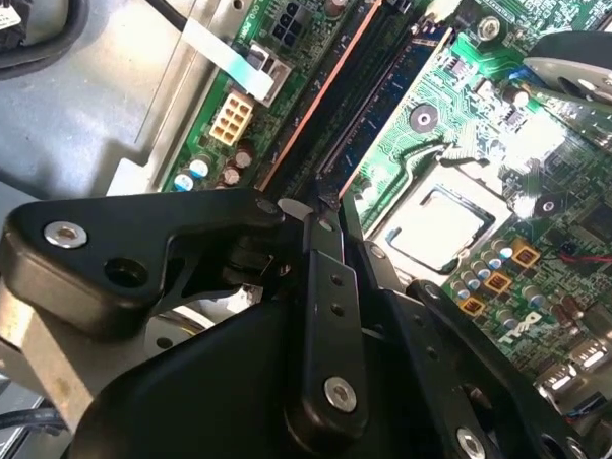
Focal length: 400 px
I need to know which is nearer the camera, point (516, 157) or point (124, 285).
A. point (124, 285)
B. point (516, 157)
A
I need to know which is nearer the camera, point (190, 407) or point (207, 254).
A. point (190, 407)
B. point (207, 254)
A
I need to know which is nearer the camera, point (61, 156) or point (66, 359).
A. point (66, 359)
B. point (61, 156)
A
